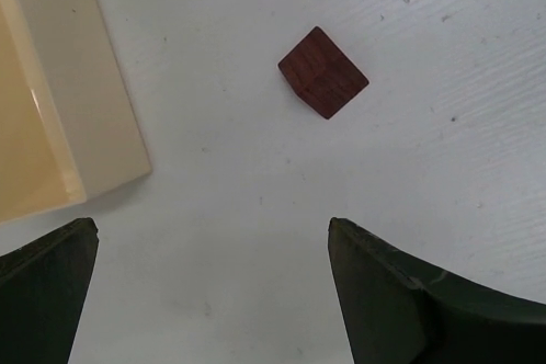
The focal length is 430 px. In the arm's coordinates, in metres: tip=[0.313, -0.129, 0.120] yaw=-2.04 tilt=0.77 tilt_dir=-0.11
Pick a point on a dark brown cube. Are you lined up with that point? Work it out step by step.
Dark brown cube: pixel (323, 74)
Spot straight below the gripper: (275, 177)
Gap right in the picture ≈ 0.027 m
Gap up in the picture ≈ 0.057 m
Picture right, in the arm's axes = (cos(yaw), sin(yaw)) = (cos(-2.04), sin(-2.04)) = (-0.452, -0.892)
Picture up, in the arm's axes = (-sin(yaw), cos(yaw)) = (0.892, -0.452)
Move = gap right × picture right + gap up × picture up = 0.027 × (-0.452, -0.892) + 0.057 × (0.892, -0.452) = (0.039, -0.050) m
New position = tip + move = (0.313, -0.129) + (0.039, -0.050) = (0.352, -0.179) m
Distance to move = √(0.039² + (-0.050)²) = 0.063 m
Lined up (within 0.02 m)? 0.063 ≥ 0.02, so no
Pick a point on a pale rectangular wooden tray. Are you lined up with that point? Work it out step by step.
Pale rectangular wooden tray: pixel (52, 43)
Spot straight below the gripper: (275, 177)
Gap right in the picture ≈ -0.099 m
Gap up in the picture ≈ 0.072 m
Picture right, in the arm's axes = (cos(yaw), sin(yaw)) = (cos(-2.04), sin(-2.04)) = (-0.452, -0.892)
Picture up, in the arm's axes = (-sin(yaw), cos(yaw)) = (0.892, -0.452)
Move = gap right × picture right + gap up × picture up = -0.099 × (-0.452, -0.892) + 0.072 × (0.892, -0.452) = (0.109, 0.056) m
New position = tip + move = (0.313, -0.129) + (0.109, 0.056) = (0.422, -0.073) m
Distance to move = √(0.109² + 0.056²) = 0.123 m
Lined up (within 0.02 m)? 0.123 ≥ 0.02, so no
